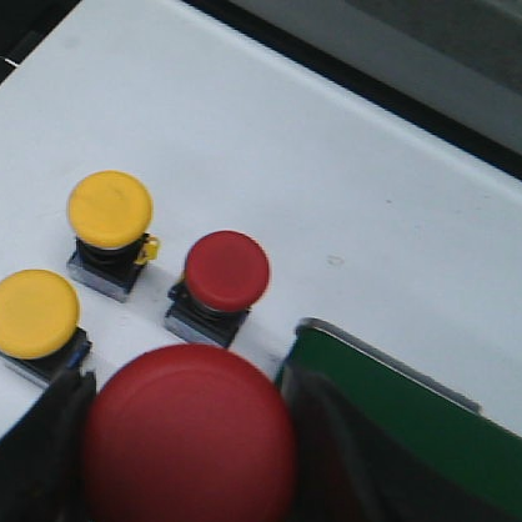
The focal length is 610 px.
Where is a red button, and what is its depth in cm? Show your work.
Position in the image: (187, 460)
Edge pixels: (82, 467), (293, 458)
Apparent size = √((293 - 82)² + (467 - 458)²) = 211 px
Actual size ≈ 3.5 cm
Distance from the camera = focal length × actual size / apparent size = 610 × 3.5 / 211 = 10.1 cm
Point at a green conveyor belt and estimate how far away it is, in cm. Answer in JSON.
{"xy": [435, 437], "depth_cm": 25.1}
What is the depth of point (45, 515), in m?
0.080
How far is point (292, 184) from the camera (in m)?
0.375
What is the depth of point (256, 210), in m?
0.366
